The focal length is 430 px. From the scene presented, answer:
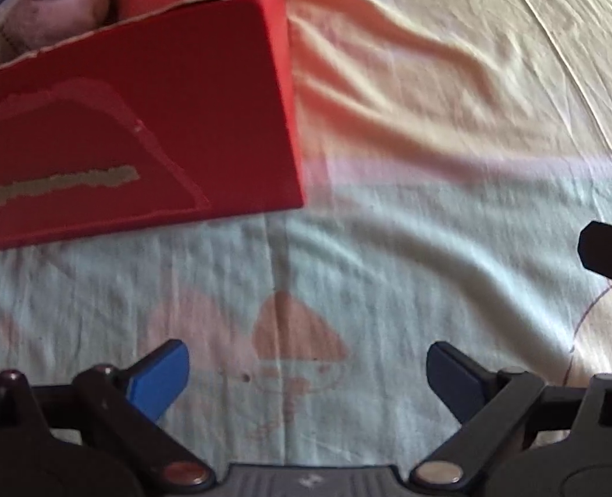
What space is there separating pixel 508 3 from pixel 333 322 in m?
0.27

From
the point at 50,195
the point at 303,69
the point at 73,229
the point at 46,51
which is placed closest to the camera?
the point at 46,51

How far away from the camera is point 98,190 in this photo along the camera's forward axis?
0.587 ft

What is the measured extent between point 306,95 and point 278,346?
145mm

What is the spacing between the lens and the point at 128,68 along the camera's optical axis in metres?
0.12

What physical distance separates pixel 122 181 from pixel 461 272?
161mm

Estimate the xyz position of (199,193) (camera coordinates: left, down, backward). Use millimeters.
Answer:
(49, -25, -193)

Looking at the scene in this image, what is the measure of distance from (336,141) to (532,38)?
0.17m

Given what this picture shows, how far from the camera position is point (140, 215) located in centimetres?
20.6

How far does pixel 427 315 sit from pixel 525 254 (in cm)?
6.1

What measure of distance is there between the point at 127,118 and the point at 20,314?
154 mm

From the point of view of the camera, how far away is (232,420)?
0.18 metres

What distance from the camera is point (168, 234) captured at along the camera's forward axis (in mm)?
219

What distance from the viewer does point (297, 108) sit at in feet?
0.79

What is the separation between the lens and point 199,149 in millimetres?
161

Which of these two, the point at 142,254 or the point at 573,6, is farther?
the point at 573,6

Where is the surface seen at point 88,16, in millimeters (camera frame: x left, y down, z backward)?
(90, -94, -142)

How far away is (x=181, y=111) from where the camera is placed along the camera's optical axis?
13.9 centimetres

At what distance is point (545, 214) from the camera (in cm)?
20.4

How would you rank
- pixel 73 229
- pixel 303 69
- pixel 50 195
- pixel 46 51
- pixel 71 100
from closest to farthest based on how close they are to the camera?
pixel 46 51 < pixel 71 100 < pixel 50 195 < pixel 73 229 < pixel 303 69

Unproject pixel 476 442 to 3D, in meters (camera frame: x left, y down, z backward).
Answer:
(-0.030, 0.035, -0.067)

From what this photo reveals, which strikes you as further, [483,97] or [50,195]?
[483,97]

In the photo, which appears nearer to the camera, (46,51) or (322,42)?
(46,51)
